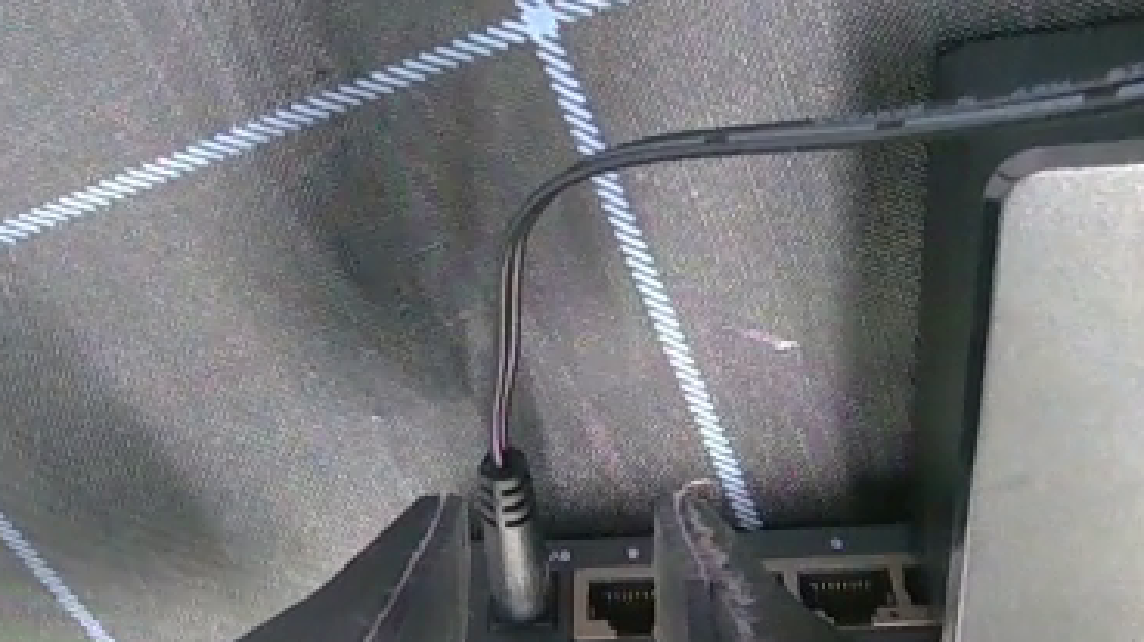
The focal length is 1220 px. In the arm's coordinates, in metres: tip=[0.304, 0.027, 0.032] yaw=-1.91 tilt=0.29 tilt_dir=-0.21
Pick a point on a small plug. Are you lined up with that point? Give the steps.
Small plug: pixel (506, 510)
Spot straight below the gripper: (563, 426)
Offset right in the image ≈ -0.007 m
Offset up in the image ≈ -0.006 m
Image right, in the arm's axes = (cos(yaw), sin(yaw)) = (cos(-1.91), sin(-1.91)) = (-0.333, -0.943)
Image up, in the arm's axes = (-sin(yaw), cos(yaw)) = (0.943, -0.333)
Move = offset right × image right + offset up × image up = -0.007 × (-0.333, -0.943) + (-0.006) × (0.943, -0.333) = (-0.003, 0.009) m
Target = tip + move = (0.304, 0.027) + (-0.003, 0.009) = (0.301, 0.036) m
Length of the move = √((-0.003)² + 0.009²) = 0.009 m
Lined up (within 0.02 m)? 0.009 < 0.02, so yes
